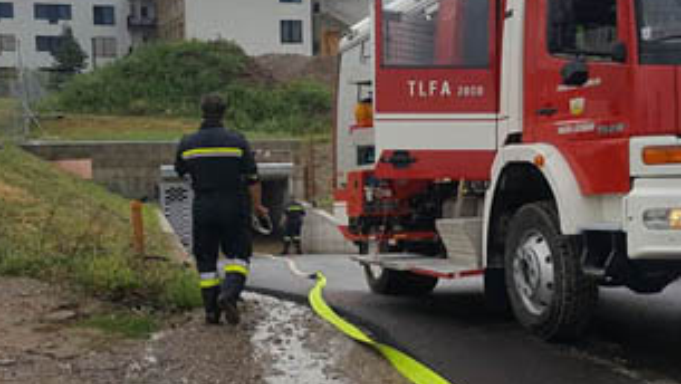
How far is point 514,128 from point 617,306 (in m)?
2.00

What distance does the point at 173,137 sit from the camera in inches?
1413

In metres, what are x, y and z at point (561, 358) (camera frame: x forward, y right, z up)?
(6.15, 1.45, -1.09)

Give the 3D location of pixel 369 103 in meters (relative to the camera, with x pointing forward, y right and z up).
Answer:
(9.09, 0.28, 0.83)

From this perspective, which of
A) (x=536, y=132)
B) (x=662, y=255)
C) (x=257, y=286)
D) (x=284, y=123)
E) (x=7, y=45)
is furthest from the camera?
(x=7, y=45)

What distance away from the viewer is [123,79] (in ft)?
159

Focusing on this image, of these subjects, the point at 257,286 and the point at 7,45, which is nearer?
the point at 257,286

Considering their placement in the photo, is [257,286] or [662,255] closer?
[662,255]

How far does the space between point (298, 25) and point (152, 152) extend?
3381cm

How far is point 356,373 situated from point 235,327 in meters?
1.72

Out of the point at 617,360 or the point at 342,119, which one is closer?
the point at 617,360

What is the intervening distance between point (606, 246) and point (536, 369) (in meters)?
0.88

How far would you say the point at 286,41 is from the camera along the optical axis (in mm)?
64392

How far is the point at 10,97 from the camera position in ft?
161

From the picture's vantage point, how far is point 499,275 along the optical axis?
295 inches

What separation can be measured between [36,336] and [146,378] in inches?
56.7

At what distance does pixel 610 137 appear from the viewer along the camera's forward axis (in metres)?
5.66

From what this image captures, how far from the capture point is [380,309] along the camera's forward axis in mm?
8694

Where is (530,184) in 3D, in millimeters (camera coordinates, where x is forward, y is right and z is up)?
(6878, 1377, 57)

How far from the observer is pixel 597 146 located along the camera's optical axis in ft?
18.9

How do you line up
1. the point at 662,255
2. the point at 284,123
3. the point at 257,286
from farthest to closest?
the point at 284,123
the point at 257,286
the point at 662,255

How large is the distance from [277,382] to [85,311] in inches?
100

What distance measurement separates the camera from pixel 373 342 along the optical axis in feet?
22.8
